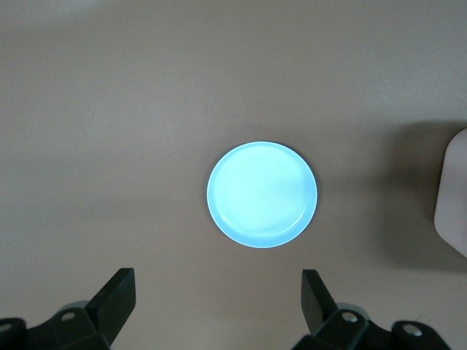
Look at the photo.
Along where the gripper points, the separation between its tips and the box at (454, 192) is 9.7 in.
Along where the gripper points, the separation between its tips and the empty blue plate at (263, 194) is 12.9 in.
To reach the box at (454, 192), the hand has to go right.
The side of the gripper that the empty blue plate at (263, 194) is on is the right.
